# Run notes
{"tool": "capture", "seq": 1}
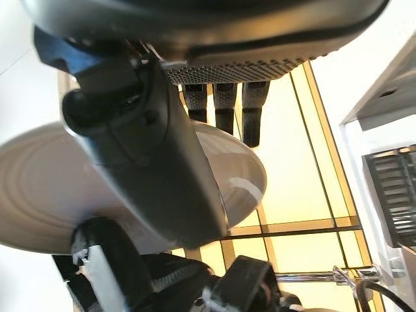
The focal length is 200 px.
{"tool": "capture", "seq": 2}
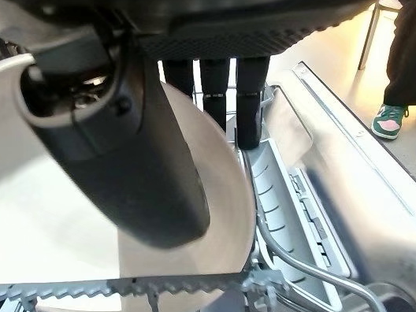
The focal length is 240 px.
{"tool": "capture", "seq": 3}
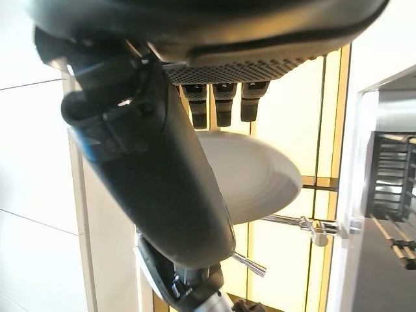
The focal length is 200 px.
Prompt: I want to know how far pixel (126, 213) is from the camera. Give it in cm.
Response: around 6.8 cm

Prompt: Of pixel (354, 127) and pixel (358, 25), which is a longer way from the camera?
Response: pixel (354, 127)

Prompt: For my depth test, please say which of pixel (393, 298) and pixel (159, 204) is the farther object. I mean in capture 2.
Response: pixel (393, 298)

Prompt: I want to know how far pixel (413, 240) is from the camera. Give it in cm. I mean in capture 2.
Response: around 20.5 cm

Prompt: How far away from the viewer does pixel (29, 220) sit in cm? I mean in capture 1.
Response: around 14.4 cm

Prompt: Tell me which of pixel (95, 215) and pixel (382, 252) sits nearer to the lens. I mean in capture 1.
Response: pixel (95, 215)

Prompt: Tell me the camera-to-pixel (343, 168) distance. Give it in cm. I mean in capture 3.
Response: around 58.2 cm

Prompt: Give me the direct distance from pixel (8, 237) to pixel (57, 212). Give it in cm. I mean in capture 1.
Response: around 3.3 cm

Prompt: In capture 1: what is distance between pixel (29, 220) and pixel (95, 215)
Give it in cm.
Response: around 4.3 cm

